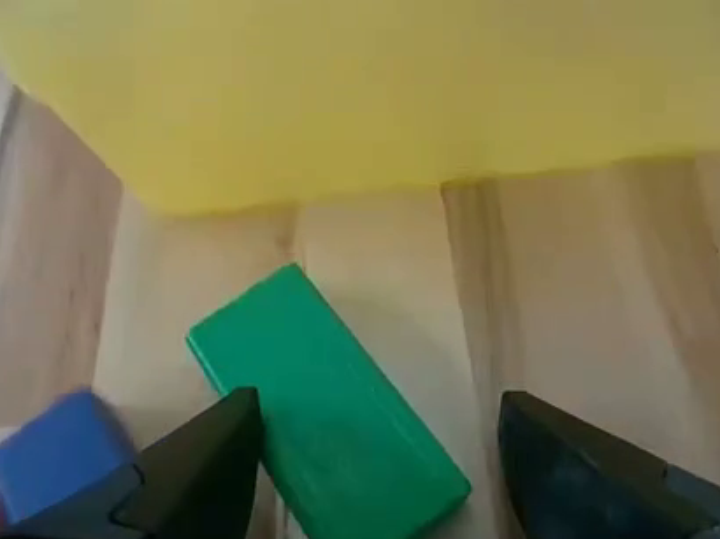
For someone standing opposite the camera and facing it, is the green block at (331,446) to their right or left of the blue block at (58,460)?
=> left
If I add a logo on one half, which half makes it overlap the blue block at (58,460), left or right?
=> left
